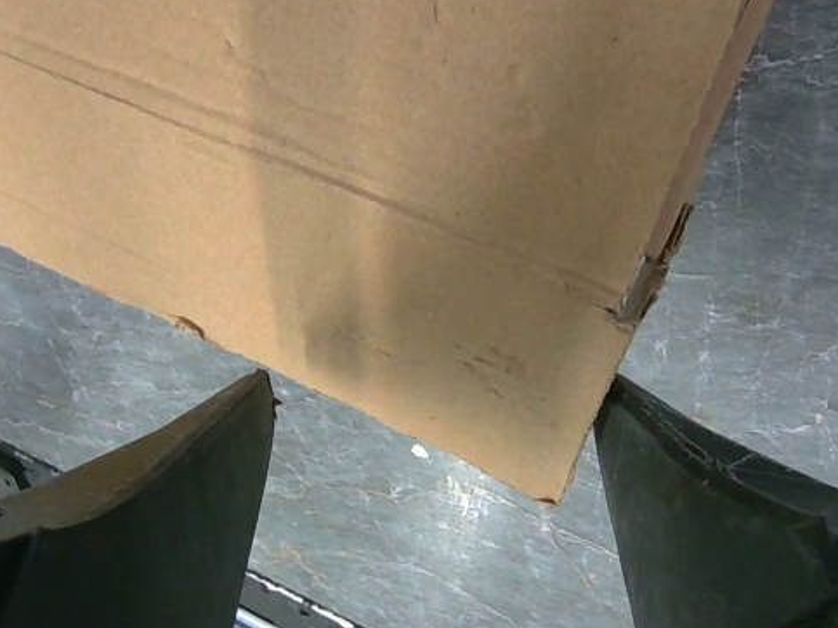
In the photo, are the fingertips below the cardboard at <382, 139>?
yes

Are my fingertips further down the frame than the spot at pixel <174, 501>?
no

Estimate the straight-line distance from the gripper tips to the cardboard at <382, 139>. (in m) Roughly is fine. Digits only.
0.06

